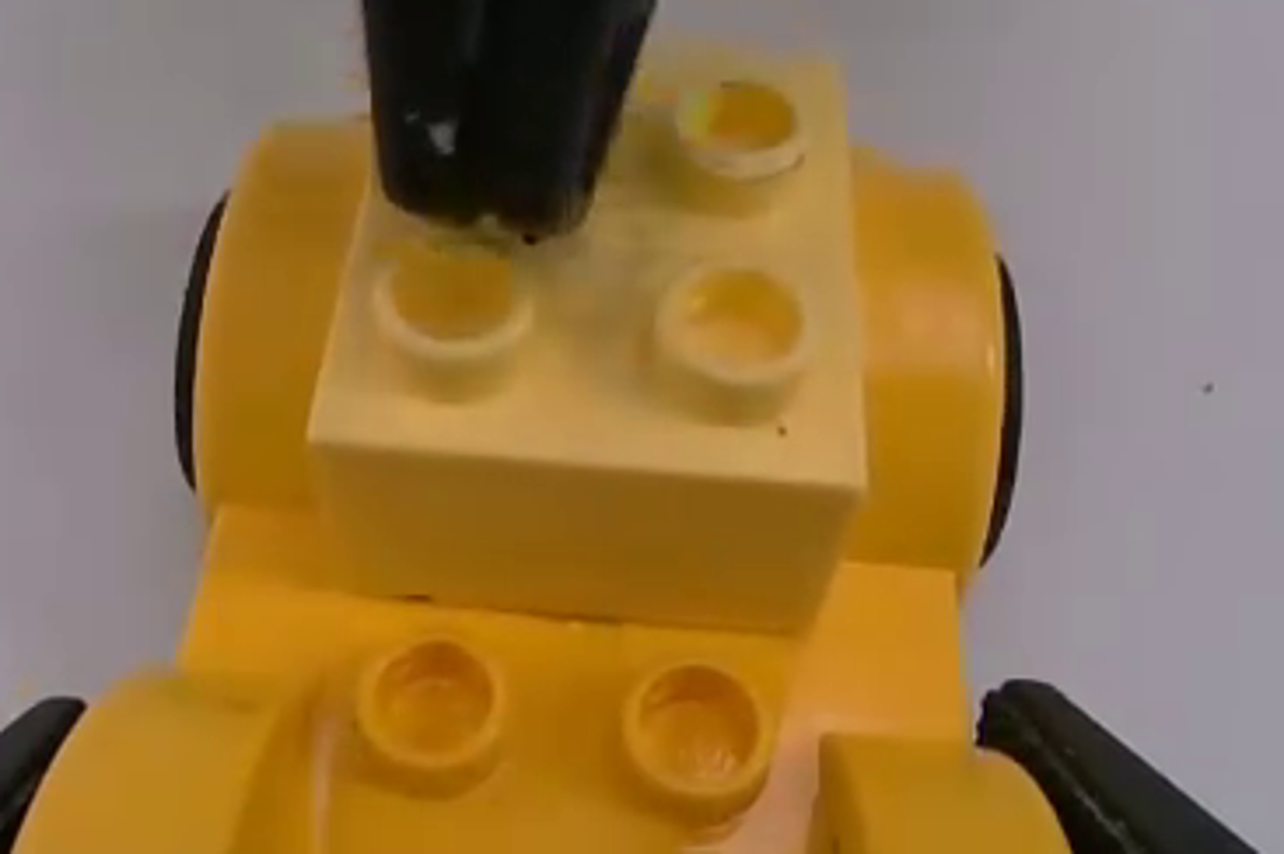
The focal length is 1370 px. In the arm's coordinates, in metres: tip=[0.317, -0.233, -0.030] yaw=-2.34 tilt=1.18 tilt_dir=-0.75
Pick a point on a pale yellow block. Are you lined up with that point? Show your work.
Pale yellow block: pixel (600, 442)
Where the gripper would land if it went straight down: (547, 768)
Offset right in the image ≈ 0.004 m
Offset up in the image ≈ 0.007 m
Image right, in the arm's axes = (cos(yaw), sin(yaw)) = (cos(-2.34), sin(-2.34)) = (-0.696, -0.718)
Image up, in the arm's axes = (-sin(yaw), cos(yaw)) = (0.718, -0.696)
Move = offset right × image right + offset up × image up = 0.004 × (-0.696, -0.718) + 0.007 × (0.718, -0.696) = (0.002, -0.008) m
Goal = tip + move = (0.317, -0.233) + (0.002, -0.008) = (0.319, -0.241) m
Length of the move = √(0.002² + (-0.008)²) = 0.008 m
Lined up (within 0.02 m)? 0.008 < 0.02, so yes
